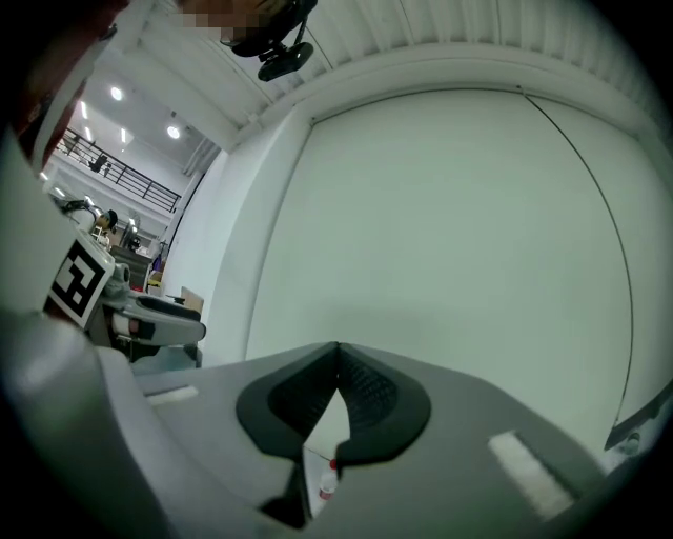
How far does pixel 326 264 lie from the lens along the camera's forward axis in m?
0.607

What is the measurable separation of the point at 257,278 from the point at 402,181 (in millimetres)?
817

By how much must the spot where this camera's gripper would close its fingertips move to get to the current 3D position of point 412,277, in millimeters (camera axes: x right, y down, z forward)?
(231, -22, 345)

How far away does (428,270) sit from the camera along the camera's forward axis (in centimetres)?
43.6

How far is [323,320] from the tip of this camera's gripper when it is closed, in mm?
461

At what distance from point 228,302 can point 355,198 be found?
0.740m

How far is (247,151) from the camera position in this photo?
1.139 m

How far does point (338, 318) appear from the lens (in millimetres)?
522

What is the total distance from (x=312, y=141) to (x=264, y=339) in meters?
1.313

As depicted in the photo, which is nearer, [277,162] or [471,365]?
[471,365]

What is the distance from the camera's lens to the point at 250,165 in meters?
0.898

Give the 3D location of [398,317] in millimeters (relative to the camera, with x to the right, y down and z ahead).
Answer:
(175, 148, 437)

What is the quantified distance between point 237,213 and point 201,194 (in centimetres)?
168.0

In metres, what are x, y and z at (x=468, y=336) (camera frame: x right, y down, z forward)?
(0.348, 0.185, 0.334)

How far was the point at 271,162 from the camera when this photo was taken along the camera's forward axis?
2.685 feet

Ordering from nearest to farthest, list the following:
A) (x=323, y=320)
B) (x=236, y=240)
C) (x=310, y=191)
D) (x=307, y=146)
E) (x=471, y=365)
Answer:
(x=471, y=365) < (x=323, y=320) < (x=236, y=240) < (x=310, y=191) < (x=307, y=146)

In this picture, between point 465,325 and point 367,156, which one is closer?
point 465,325

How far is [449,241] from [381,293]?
268 mm

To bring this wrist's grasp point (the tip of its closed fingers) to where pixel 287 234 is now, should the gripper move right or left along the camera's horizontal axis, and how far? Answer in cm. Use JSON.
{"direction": "left", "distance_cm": 24.9}

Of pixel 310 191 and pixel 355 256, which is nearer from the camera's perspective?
pixel 355 256

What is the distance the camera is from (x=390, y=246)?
0.510 metres

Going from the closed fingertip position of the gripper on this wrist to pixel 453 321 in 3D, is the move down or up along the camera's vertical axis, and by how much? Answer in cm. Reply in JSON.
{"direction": "down", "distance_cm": 9.6}

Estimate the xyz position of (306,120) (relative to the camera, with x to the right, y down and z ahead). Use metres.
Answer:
(-0.268, -1.238, 1.043)

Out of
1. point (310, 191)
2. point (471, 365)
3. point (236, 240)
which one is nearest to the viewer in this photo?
point (471, 365)

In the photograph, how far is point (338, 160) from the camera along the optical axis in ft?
2.553

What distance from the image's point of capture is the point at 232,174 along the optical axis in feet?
3.492

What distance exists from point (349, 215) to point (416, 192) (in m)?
0.275
